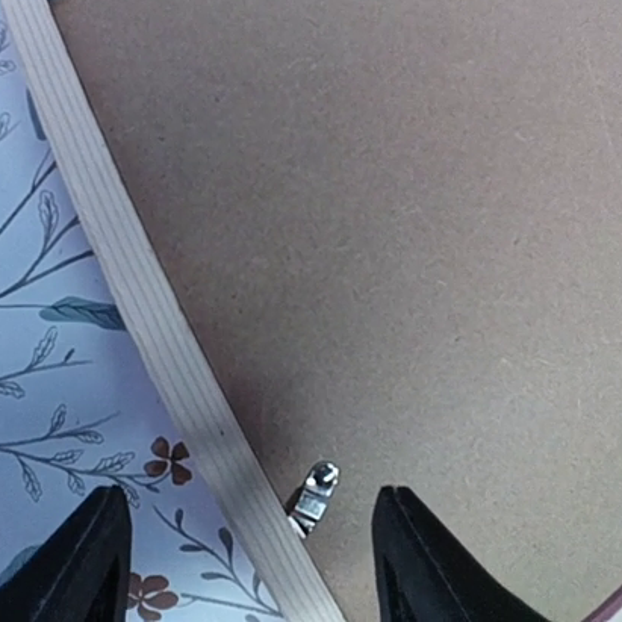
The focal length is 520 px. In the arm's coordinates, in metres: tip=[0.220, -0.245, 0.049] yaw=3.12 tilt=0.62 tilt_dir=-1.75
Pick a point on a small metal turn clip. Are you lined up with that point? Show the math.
Small metal turn clip: pixel (307, 504)
Spot straight below the gripper: (238, 472)
Gap right in the picture ≈ 0.019 m
Gap up in the picture ≈ -0.012 m
Picture right, in the arm's axes = (cos(yaw), sin(yaw)) = (cos(3.12), sin(3.12)) = (-1.000, 0.022)
Picture up, in the arm's axes = (-sin(yaw), cos(yaw)) = (-0.022, -1.000)
Move = gap right × picture right + gap up × picture up = 0.019 × (-1.000, 0.022) + (-0.012) × (-0.022, -1.000) = (-0.019, 0.012) m
Target = tip + move = (0.220, -0.245) + (-0.019, 0.012) = (0.201, -0.233) m
Distance to move = √((-0.019)² + 0.012²) = 0.022 m
Lined up (within 0.02 m)? 0.022 ≥ 0.02, so no
